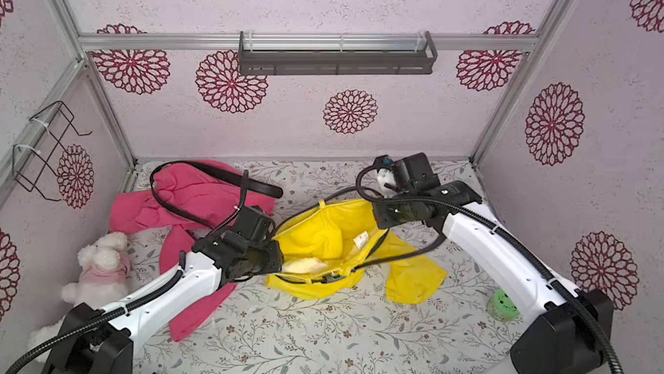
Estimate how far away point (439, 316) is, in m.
0.897
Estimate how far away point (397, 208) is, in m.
0.708
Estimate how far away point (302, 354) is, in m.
0.842
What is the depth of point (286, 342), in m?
0.860
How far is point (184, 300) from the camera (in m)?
0.533
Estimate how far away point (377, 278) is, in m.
0.969
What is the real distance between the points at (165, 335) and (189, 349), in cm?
7.2
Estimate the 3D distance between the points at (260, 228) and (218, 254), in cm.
10.7
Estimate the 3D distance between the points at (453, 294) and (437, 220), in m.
0.447
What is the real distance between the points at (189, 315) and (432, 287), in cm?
61.9
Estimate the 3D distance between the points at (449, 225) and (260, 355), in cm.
52.8
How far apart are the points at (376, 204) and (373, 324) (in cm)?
32.2
